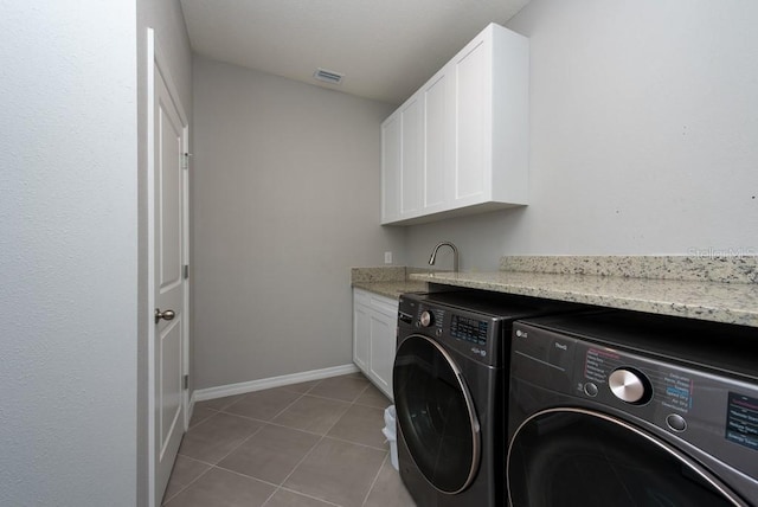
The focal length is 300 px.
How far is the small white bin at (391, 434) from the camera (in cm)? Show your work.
Edges: (390, 405), (394, 468)
Real span ~ 33.2 cm
Apparent span = sqrt((394 - 390)**2 + (468 - 405)**2) = 63 px
Depth = focal length * real span / apparent span = 300 * 33.2 / 63 = 158.1 cm
